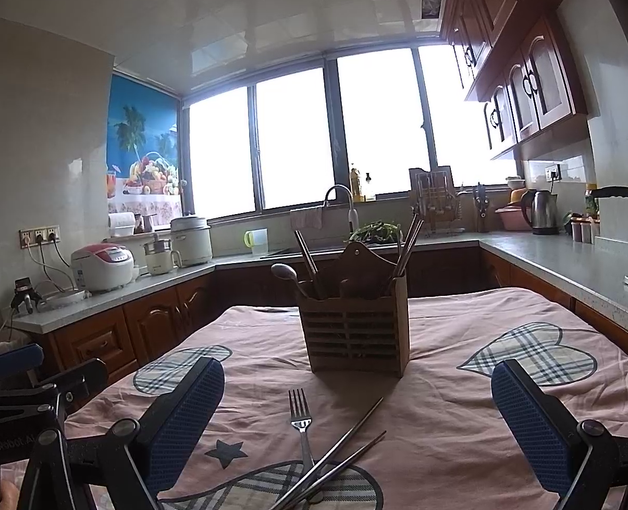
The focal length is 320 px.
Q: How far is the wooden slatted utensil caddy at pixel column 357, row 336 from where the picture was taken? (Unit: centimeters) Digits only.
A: 43.2
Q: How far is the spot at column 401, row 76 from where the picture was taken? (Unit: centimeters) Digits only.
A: 209.4
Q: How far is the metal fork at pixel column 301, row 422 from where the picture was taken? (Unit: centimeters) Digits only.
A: 33.4
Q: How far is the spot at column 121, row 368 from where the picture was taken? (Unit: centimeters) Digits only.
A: 106.5
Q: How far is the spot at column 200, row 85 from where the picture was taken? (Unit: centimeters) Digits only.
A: 247.3
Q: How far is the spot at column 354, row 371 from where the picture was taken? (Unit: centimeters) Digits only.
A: 44.5
